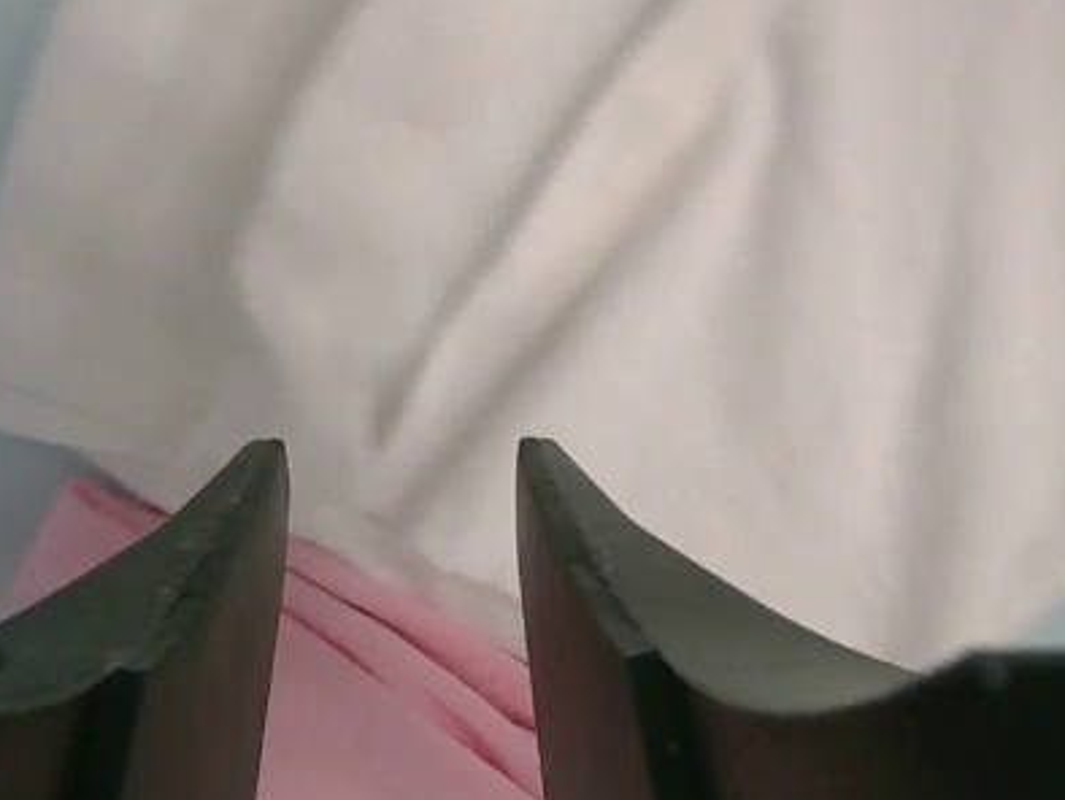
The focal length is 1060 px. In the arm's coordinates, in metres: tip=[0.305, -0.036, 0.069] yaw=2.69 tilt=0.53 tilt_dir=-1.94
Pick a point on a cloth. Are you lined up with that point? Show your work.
Cloth: pixel (731, 93)
Going straight down, the gripper lands at: (410, 343)
Error right in the image ≈ 0.053 m
Error up in the image ≈ 0.046 m
Image right, in the arm's axes = (cos(yaw), sin(yaw)) = (cos(2.69), sin(2.69)) = (-0.900, 0.436)
Image up, in the arm's axes = (-sin(yaw), cos(yaw)) = (-0.436, -0.900)
Move = error right × image right + error up × image up = 0.053 × (-0.900, 0.436) + 0.046 × (-0.436, -0.900) = (-0.068, -0.018) m
New position = tip + move = (0.305, -0.036) + (-0.068, -0.018) = (0.237, -0.054) m
Distance to move = √((-0.068)² + (-0.018)²) = 0.070 m
Lined up (within 0.02 m)? 0.070 ≥ 0.02, so no
